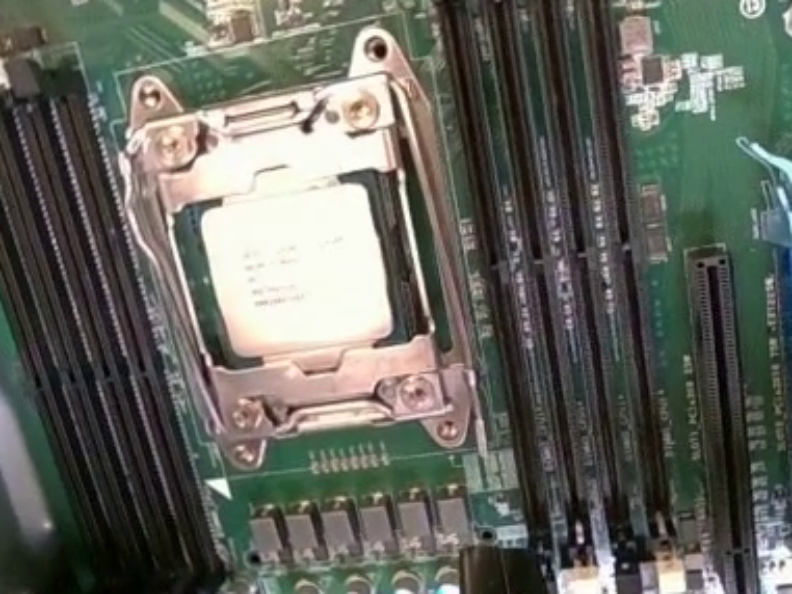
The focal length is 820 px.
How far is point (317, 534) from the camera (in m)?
0.219
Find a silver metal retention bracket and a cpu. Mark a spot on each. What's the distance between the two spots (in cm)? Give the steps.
Silver metal retention bracket: pixel (167, 177), depth ~ 19.4 cm
Cpu: pixel (294, 268), depth ~ 19.5 cm
Gap across the image ~ 3.7 cm
Depth gap = 19.5 - 19.4 = 0.1 cm
Distance = sqrt(gap across the image**2 + depth gap**2) = sqrt(3.7**2 + 0.1**2) = 3.7 cm
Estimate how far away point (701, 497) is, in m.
0.209
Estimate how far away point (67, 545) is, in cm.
23.8
